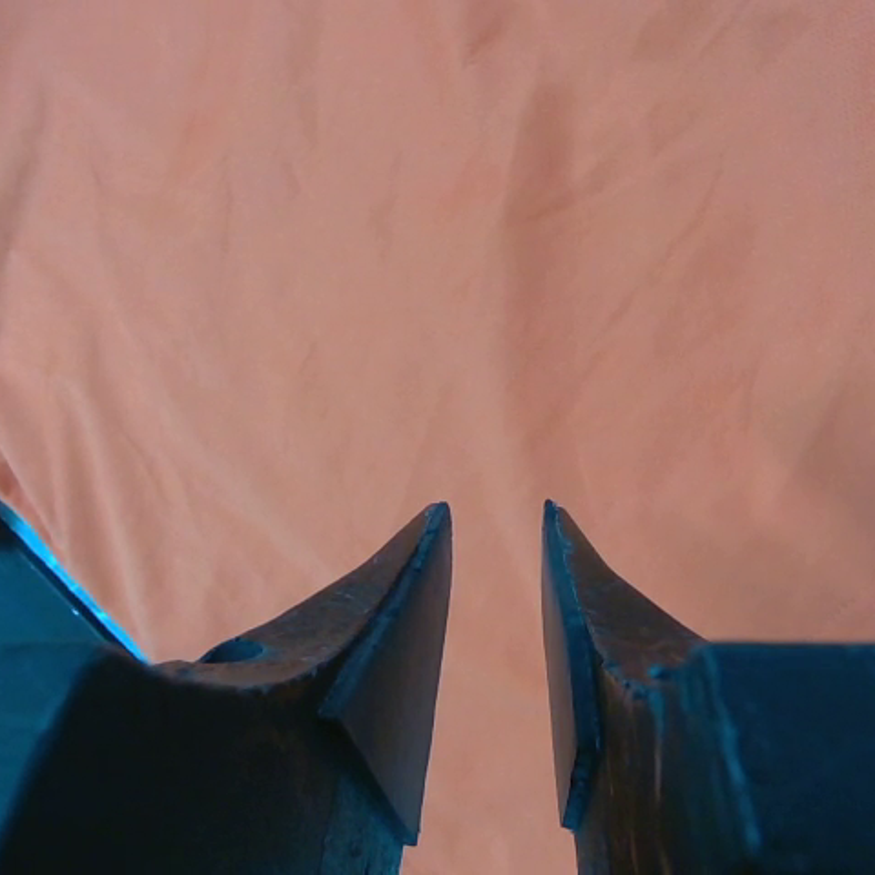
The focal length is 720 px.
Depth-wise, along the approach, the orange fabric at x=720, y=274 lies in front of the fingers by 4.1 inches.
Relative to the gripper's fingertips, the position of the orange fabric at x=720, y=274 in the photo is higher.
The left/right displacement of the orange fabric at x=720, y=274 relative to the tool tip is 2.7 inches to the right.
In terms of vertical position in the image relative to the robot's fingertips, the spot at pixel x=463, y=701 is further down.
